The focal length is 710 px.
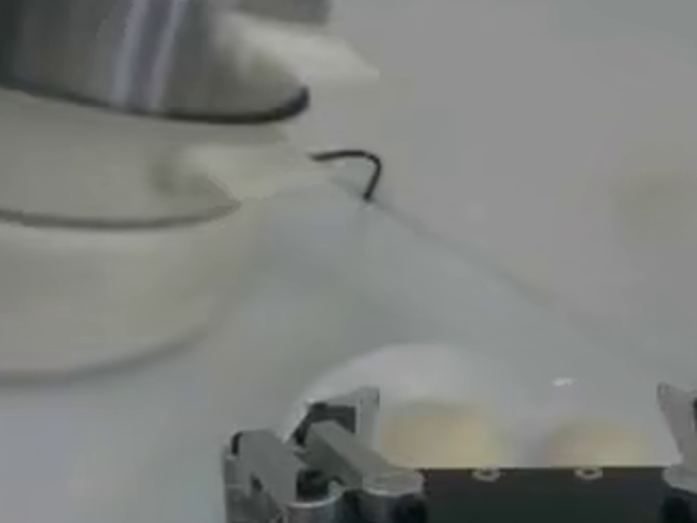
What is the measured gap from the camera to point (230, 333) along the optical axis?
0.463 meters

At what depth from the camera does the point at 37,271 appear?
33.7 cm

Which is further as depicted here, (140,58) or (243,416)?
(243,416)

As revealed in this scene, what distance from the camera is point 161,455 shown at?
0.364 m

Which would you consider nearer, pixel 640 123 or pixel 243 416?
pixel 243 416

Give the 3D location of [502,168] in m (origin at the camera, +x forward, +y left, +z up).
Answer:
(0.680, -0.152, 0.092)

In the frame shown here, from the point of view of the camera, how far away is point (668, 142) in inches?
23.90

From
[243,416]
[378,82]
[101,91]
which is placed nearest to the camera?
[101,91]

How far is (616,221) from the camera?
64.3 centimetres

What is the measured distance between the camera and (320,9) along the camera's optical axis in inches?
14.06

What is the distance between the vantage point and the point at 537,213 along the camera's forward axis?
675 mm

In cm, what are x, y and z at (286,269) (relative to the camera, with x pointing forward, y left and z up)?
(55.6, 4.4, -0.5)

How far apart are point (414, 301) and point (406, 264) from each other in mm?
63

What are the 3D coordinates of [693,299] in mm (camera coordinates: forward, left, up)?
(626, -327, -37)

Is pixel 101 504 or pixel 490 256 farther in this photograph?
pixel 490 256

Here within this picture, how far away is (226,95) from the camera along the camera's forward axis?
32.9 centimetres

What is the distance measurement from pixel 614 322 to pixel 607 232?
0.298 ft

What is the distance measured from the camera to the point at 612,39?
61.3 centimetres

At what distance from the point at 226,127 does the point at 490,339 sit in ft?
1.080

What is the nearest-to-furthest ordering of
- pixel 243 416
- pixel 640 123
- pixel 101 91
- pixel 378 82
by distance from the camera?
pixel 101 91 → pixel 243 416 → pixel 640 123 → pixel 378 82

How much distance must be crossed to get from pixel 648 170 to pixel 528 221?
0.415 ft

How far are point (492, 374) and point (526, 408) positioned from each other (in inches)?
1.47

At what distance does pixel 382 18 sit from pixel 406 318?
0.324m
